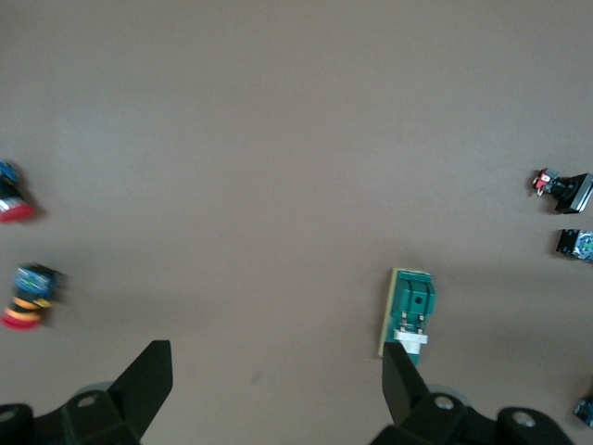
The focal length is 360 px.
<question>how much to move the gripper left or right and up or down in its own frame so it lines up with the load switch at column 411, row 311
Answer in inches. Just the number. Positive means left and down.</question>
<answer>-5.8, 2.6</answer>
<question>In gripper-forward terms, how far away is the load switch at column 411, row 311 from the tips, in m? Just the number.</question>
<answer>0.266</answer>
